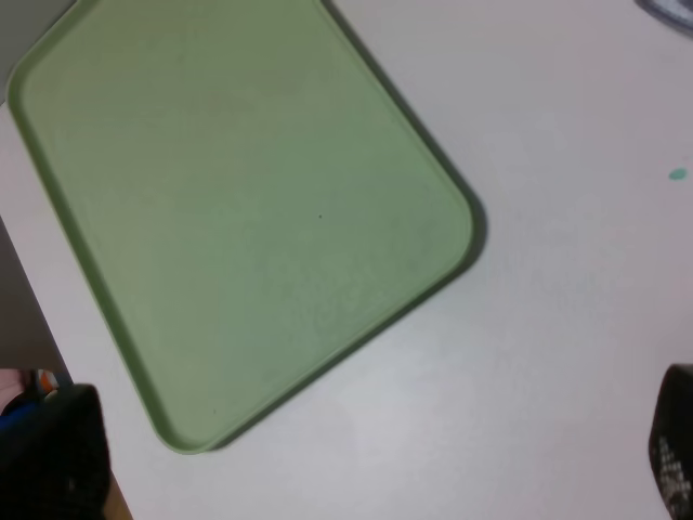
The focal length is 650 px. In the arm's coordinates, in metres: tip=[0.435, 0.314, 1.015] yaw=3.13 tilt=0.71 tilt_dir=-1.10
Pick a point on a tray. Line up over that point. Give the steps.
Tray: pixel (217, 217)
Where the gripper would land: (540, 413)
Error right in the picture ≈ -0.217 m
Error up in the picture ≈ 0.140 m
Picture right, in the arm's axes = (cos(yaw), sin(yaw)) = (cos(3.13), sin(3.13)) = (-1.000, 0.012)
Picture up, in the arm's axes = (-sin(yaw), cos(yaw)) = (-0.012, -1.000)
Move = error right × picture right + error up × picture up = -0.217 × (-1.000, 0.012) + 0.140 × (-0.012, -1.000) = (0.215, -0.143) m
Goal = tip + move = (0.435, 0.314) + (0.215, -0.143) = (0.650, 0.171) m
Distance to move = √(0.215² + (-0.143)²) = 0.258 m
Lined up before the move (within 0.02 m)? 0.258 ≥ 0.02, so no
